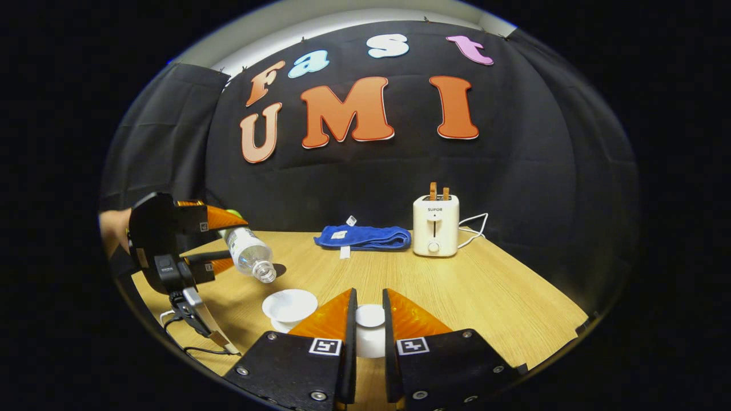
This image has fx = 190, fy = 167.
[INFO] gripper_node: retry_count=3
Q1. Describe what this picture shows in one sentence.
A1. A fisheye view shows two grippers with orange fingers at a wooden table, one holding a clear bottle near a white bowl, with a toaster, a folded blue cloth and letters reading "Fast UMI" on a black backdrop.

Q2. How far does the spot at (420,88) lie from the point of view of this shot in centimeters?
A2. 51

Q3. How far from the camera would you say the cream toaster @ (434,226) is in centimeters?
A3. 43

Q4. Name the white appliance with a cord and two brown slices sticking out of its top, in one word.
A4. Toaster

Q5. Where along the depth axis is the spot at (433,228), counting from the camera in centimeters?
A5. 43

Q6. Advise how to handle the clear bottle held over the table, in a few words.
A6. Grip gently, avoid crushing it

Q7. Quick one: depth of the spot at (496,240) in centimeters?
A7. 58

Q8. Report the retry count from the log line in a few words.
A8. 3 retries

